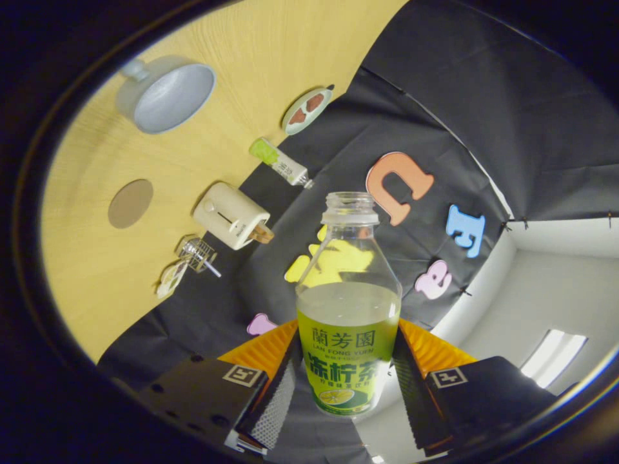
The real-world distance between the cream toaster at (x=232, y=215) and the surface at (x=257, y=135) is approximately 297 mm.
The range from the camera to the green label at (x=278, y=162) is 532 mm.
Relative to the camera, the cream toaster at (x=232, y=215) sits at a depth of 508 mm.
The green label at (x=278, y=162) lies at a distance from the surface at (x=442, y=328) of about 1562 mm.
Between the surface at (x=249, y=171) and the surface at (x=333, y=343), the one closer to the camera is the surface at (x=333, y=343).
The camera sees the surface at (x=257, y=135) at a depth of 563 mm.
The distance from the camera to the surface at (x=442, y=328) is 1115 mm.
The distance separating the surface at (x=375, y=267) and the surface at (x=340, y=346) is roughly 52 mm.
